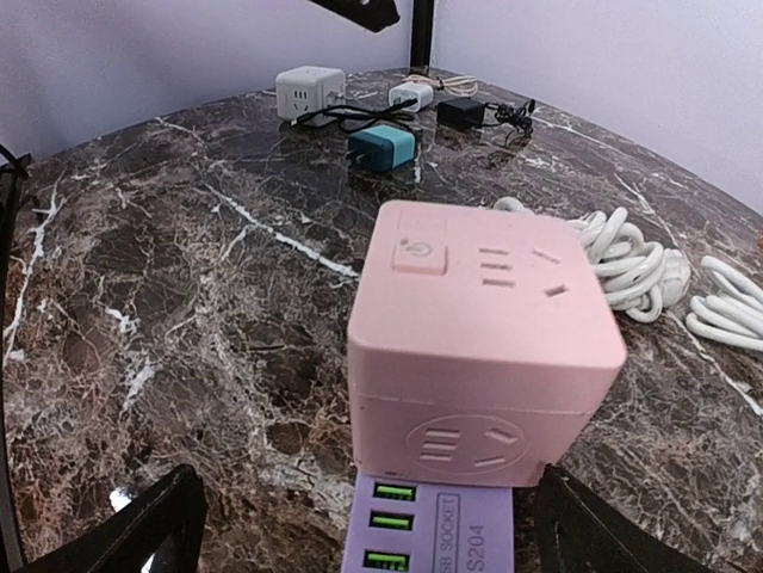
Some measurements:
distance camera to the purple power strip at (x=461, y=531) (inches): 3.9
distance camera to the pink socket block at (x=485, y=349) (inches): 3.0
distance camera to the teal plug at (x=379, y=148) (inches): 12.5
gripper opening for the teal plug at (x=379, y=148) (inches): 2.3
